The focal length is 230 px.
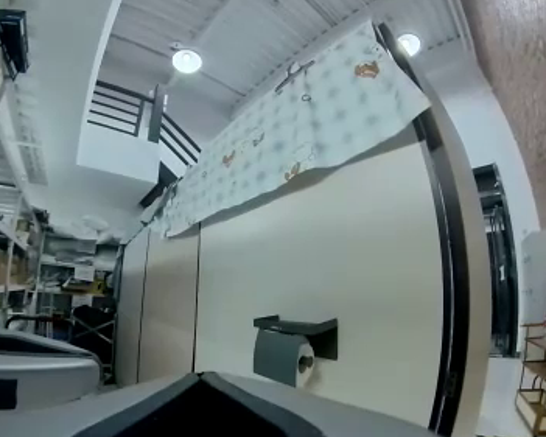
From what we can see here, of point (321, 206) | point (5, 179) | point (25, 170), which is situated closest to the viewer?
point (321, 206)

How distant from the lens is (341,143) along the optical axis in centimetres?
60.4

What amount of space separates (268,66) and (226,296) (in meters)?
5.311

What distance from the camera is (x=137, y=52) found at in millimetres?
3702

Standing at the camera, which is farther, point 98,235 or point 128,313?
point 98,235

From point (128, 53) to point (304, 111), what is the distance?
5008 millimetres

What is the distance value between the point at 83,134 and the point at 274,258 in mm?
2562

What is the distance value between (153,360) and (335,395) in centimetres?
124.8

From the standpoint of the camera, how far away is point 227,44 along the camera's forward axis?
4.148 metres

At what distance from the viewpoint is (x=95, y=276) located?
2761mm

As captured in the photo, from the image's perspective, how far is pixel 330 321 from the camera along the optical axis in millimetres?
494

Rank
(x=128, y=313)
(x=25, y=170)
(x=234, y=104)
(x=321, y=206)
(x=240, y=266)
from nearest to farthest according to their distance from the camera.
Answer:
(x=321, y=206) → (x=240, y=266) → (x=128, y=313) → (x=25, y=170) → (x=234, y=104)

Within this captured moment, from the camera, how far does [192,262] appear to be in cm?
105.1

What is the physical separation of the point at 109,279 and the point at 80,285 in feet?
1.545

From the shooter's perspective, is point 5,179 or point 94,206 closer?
point 5,179

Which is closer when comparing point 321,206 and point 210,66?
point 321,206

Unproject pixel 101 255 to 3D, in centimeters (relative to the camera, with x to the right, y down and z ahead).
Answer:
(-255.9, 50.8, 289.3)

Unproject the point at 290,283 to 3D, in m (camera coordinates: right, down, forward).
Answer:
(0.050, 0.171, 0.624)

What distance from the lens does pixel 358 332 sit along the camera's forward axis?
46.7cm

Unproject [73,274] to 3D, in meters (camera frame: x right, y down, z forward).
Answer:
(-2.876, 0.755, 2.553)

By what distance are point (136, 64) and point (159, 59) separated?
474 mm

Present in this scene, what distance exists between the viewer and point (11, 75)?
2.124 ft

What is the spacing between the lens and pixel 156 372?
1112 mm
